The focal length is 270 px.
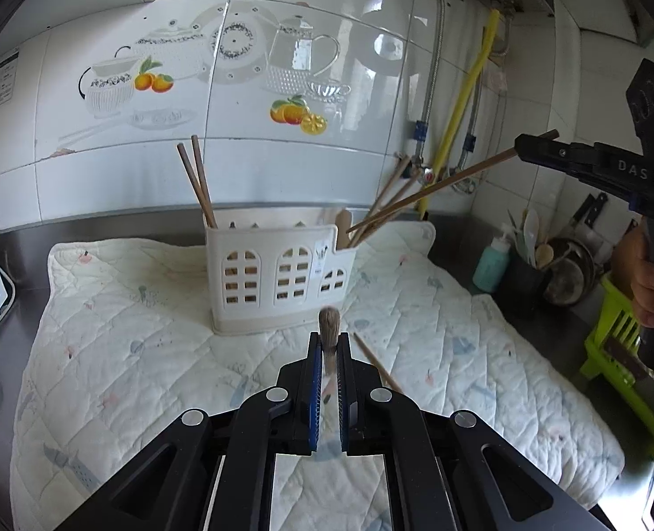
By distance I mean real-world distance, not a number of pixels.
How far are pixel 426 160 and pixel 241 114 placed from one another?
391 mm

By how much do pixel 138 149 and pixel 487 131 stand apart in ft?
2.504

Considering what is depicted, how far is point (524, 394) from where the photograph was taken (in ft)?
0.927

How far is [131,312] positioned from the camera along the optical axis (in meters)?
0.311

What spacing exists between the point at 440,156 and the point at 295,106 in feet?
1.054

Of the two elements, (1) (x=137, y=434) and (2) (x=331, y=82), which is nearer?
(1) (x=137, y=434)

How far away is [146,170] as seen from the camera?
13.44 inches

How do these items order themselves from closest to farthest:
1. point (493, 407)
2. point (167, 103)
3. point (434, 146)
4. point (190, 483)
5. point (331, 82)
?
point (190, 483)
point (493, 407)
point (167, 103)
point (331, 82)
point (434, 146)

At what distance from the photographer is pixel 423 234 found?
1.921ft

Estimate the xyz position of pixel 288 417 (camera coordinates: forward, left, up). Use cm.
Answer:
(7.0, 1.1, -4.4)

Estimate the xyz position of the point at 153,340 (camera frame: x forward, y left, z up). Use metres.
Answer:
(0.282, 0.217, -0.092)

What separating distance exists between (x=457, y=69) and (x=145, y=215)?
685 millimetres

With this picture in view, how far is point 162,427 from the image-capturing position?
0.627 ft

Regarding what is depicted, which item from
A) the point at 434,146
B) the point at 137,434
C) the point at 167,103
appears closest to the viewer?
the point at 137,434

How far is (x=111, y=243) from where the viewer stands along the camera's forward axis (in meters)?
0.334

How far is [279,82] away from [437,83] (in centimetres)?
33.4

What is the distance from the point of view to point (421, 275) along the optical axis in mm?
551

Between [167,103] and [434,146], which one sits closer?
[167,103]

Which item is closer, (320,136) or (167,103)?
(167,103)

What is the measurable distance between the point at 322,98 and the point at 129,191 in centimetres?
35.1

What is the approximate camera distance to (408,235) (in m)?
0.573

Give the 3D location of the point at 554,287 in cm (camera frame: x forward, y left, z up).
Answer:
(52.4, -58.7, -5.3)

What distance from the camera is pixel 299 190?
1.541 ft
